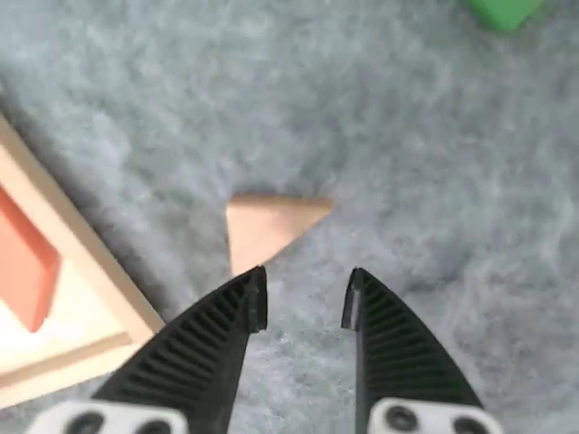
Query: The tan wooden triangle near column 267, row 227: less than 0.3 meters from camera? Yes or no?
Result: Yes.
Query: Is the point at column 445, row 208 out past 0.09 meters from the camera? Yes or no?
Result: Yes.
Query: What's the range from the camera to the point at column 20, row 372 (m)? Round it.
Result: 0.18 meters.
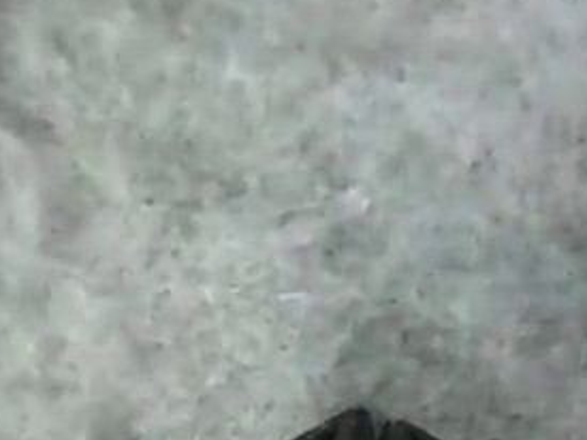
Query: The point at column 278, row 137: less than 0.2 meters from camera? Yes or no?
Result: Yes.
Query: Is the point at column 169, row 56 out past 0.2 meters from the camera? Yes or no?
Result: No.
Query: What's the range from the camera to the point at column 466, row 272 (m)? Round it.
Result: 0.12 meters.
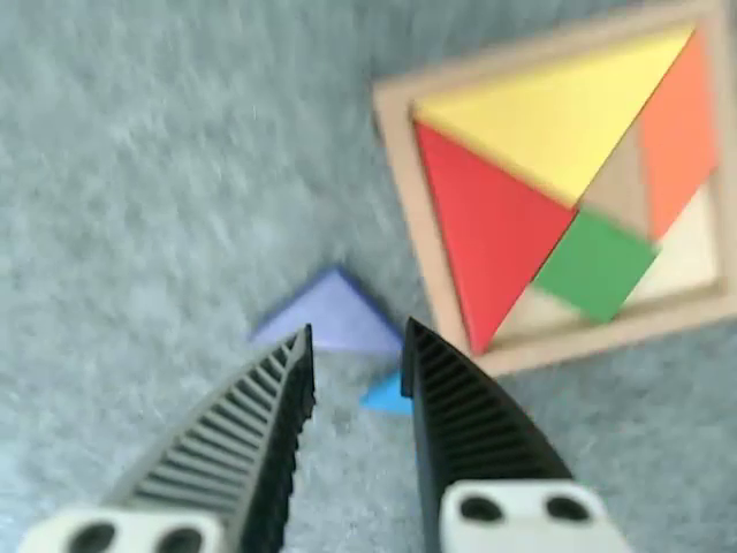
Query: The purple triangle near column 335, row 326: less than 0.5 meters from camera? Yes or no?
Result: Yes.
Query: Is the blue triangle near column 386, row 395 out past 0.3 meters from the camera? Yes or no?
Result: No.
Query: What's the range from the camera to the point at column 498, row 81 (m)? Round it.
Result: 0.18 meters.
